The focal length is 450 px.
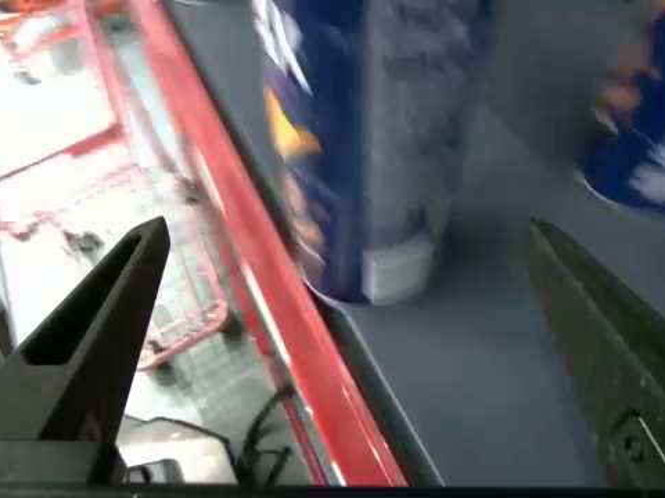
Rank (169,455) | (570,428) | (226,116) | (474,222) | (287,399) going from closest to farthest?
(570,428) → (474,222) → (226,116) → (169,455) → (287,399)

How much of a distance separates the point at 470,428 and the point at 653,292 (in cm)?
10.5

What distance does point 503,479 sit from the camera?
167mm

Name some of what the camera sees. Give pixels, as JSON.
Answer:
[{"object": "red wire cart", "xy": [72, 125]}]

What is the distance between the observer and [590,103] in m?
0.279

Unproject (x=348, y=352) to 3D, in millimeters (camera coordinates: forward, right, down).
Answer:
(197, 6, 44)

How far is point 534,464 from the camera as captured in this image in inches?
6.66

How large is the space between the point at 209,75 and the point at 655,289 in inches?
11.41

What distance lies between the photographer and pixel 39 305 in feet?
4.187

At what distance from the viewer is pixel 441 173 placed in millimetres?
137

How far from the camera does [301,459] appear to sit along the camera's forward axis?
99.1 cm

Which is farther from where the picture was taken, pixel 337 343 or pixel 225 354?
pixel 225 354

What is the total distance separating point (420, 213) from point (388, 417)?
0.084 metres

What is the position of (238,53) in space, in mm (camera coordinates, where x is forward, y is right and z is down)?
(332, -70, -145)

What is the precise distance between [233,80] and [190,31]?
8.0 centimetres

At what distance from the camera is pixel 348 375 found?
19.2cm

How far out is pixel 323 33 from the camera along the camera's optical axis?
94 mm

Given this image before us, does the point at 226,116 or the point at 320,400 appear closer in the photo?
the point at 320,400
